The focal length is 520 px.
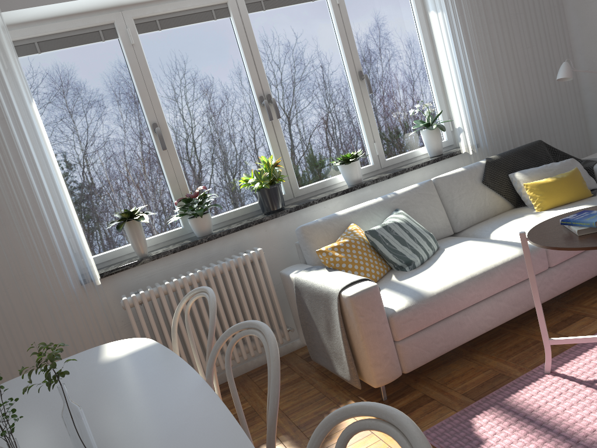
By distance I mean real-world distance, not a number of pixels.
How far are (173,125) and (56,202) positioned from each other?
93 cm

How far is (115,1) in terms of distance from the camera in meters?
3.11

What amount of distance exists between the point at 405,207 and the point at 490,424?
1579 mm

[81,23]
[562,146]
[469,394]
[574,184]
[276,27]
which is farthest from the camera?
[562,146]

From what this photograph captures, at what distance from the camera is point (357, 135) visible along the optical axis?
393 cm

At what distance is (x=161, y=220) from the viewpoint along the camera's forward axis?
3.41 meters

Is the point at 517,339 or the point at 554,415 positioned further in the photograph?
the point at 517,339

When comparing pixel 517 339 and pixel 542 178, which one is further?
pixel 542 178

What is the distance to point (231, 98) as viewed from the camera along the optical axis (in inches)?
140

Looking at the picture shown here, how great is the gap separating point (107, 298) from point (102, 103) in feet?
4.01

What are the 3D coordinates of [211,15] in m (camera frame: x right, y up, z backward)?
(-0.58, 1.45, -3.46)

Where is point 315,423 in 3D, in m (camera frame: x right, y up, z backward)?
(0.08, -0.94, -2.55)

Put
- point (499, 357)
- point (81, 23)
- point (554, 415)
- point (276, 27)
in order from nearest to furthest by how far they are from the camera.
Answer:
point (554, 415) → point (499, 357) → point (81, 23) → point (276, 27)

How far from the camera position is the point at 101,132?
128 inches

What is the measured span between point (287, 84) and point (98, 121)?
1.31 metres

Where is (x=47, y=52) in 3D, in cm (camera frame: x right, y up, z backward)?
(-151, 108, -311)

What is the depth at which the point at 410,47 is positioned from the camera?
4.07 meters

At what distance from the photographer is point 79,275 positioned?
294 centimetres

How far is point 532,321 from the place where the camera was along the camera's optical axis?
294 centimetres

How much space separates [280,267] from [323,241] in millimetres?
443

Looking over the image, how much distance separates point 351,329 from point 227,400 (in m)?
1.04

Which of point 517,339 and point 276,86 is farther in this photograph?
point 276,86

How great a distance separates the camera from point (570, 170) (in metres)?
3.57
